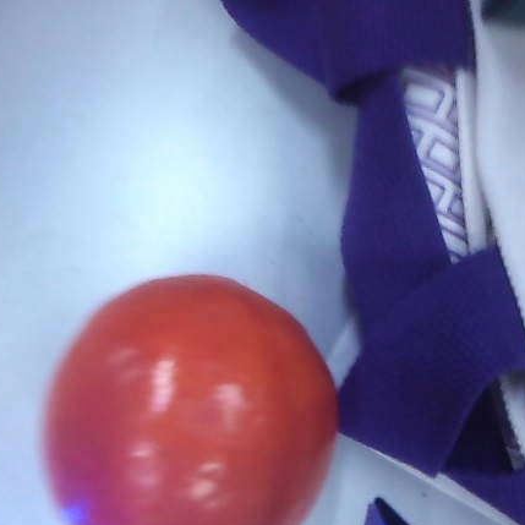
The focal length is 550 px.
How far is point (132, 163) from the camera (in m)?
0.210
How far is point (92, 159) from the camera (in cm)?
21.2
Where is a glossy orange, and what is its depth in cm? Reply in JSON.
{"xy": [191, 415], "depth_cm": 12.1}
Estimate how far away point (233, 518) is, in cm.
12.2
